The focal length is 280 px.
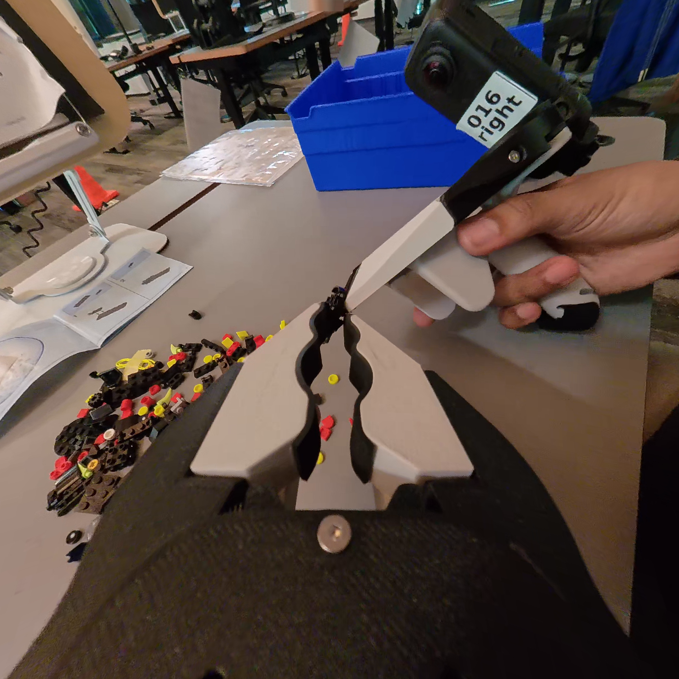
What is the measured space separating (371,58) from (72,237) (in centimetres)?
55.8

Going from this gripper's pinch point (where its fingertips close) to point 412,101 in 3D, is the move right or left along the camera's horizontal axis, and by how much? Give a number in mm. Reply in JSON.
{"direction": "right", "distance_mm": 76}

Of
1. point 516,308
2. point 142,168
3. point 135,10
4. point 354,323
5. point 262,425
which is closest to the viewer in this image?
point 262,425

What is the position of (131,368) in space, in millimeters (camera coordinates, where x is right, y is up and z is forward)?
(-197, -28, 269)

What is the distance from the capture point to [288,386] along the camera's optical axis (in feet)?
0.286

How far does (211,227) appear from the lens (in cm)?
41.3

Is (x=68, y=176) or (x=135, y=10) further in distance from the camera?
(x=135, y=10)

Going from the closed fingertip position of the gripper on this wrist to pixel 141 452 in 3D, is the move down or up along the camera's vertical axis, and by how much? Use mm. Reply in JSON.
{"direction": "down", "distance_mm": 101}

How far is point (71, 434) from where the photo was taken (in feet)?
0.781

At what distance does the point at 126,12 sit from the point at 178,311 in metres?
7.017

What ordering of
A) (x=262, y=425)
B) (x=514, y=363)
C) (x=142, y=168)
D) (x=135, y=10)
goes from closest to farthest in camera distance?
(x=262, y=425), (x=514, y=363), (x=142, y=168), (x=135, y=10)

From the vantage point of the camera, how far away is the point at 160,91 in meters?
4.157

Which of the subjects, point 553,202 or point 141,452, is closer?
point 553,202

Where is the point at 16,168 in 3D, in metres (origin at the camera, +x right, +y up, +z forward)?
(-0.289, 0.153, 0.255)

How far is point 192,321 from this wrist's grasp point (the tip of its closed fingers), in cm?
21.3

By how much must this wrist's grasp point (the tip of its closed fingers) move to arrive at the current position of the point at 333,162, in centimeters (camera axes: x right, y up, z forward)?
(-0.8, 21.8, 22.1)

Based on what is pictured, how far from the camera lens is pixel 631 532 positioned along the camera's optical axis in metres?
0.143

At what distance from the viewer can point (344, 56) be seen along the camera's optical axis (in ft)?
8.200

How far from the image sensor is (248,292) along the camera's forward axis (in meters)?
0.310

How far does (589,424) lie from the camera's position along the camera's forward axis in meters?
0.175

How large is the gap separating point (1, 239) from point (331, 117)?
356.9 centimetres

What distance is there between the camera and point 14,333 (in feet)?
1.000

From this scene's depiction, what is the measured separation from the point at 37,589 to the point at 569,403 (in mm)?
354

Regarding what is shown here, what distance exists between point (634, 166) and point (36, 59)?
0.470 meters

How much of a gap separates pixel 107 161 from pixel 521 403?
457.8cm

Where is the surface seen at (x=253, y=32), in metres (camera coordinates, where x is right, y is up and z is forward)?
(-0.559, 1.995, 1.849)

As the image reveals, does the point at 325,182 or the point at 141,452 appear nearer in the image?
the point at 141,452
